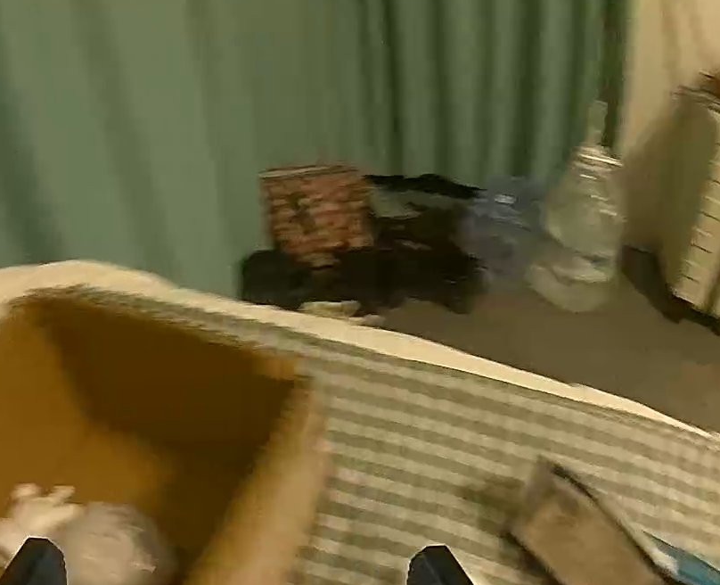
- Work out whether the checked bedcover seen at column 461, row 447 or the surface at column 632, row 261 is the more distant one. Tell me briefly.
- The surface at column 632, row 261 is further.
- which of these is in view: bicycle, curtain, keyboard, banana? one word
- curtain
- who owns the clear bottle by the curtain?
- Can't tell who owns it from the photo.
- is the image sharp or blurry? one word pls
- blurry
